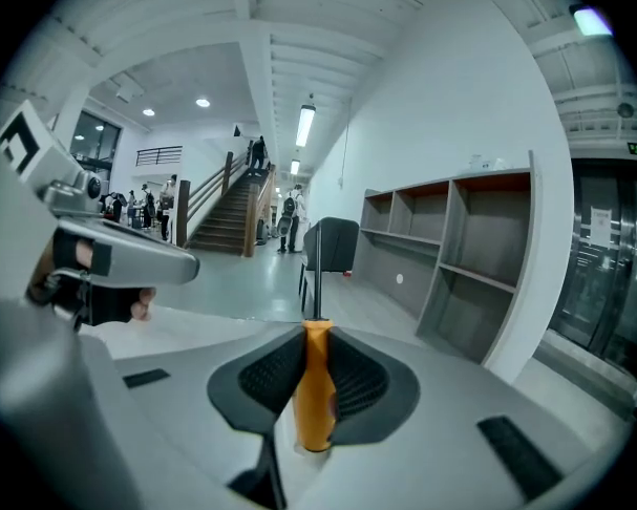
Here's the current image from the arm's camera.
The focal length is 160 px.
Find the distance between the orange-handled screwdriver @ <314, 391> and the camera. (Unit: centimetres) Number only.
9.4
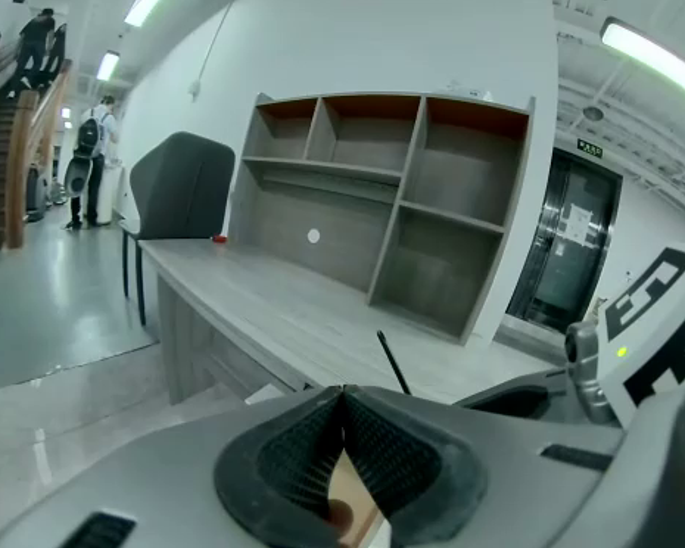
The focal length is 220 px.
Find the distance between point <251, 202> and the camera. (Unit: centimetres) Number only.
83.1
